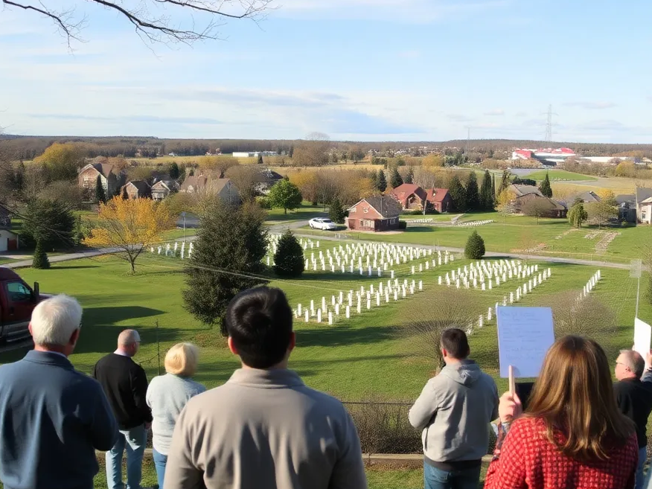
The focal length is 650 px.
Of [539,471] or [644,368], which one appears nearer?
[539,471]

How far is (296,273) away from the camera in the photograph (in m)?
40.2

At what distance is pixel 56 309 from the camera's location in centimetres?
349

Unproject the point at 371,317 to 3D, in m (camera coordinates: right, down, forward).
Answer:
(2.10, 3.38, 29.77)

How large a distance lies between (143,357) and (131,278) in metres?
20.3

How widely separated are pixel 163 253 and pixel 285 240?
40.8ft

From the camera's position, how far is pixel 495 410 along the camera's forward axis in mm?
4487

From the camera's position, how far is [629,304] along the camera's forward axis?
111ft

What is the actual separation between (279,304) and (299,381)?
299 millimetres

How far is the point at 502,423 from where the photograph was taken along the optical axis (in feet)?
10.4

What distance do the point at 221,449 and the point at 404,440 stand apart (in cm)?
580

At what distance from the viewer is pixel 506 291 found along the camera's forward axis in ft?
117

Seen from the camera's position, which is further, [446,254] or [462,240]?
[462,240]

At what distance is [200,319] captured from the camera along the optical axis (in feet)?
88.1

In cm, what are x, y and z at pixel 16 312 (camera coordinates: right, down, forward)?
(-885, 196, 1909)

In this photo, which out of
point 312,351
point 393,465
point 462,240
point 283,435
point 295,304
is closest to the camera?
point 283,435

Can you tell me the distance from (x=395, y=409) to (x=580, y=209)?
71.9 meters

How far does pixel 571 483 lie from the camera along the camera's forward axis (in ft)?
8.53

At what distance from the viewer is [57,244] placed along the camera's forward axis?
44238 mm

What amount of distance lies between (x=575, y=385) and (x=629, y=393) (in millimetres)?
1980

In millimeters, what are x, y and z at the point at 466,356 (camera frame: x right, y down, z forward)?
(948, 754, 4308)

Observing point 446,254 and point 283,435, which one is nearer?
point 283,435

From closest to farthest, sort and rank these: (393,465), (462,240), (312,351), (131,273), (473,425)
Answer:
1. (473,425)
2. (393,465)
3. (312,351)
4. (131,273)
5. (462,240)
